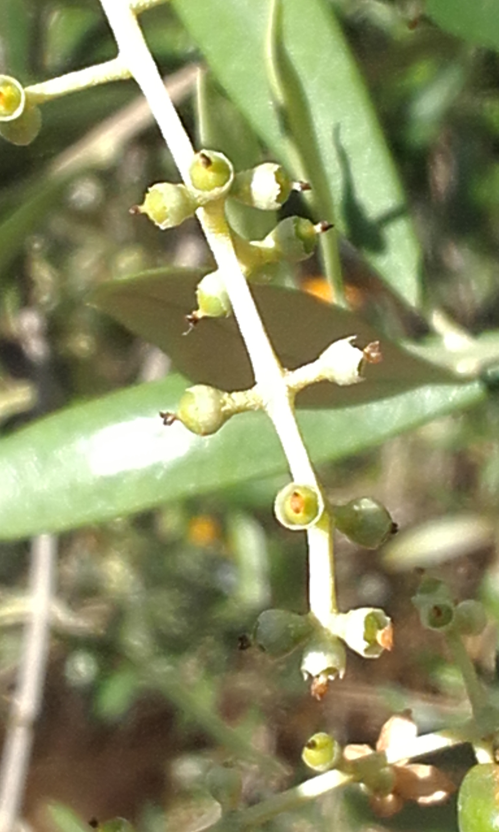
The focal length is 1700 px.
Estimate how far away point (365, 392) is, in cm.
14.7
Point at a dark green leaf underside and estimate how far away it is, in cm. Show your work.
Position in the image: (284, 328)
Endpoints: (91, 298), (453, 380)
Span in the image = sqrt((453 - 91)^2 + (380 - 298)^2) = 371 px
Real span: about 3.1 cm
Depth = focal length * real span / span in the image = 1700 * 3.1 / 371 = 14.2 cm
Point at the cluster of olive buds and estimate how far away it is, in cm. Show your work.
Position in the image: (228, 403)
Endpoints: (220, 154), (340, 674)
Span in the image = sqrt((340 - 220)^2 + (674 - 154)^2) = 534 px
Real span: about 3.6 cm
Depth = focal length * real span / span in the image = 1700 * 3.6 / 534 = 11.5 cm
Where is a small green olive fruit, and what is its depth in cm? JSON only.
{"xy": [293, 239], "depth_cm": 12.4}
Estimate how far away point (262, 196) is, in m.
0.119
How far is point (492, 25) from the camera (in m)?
0.146
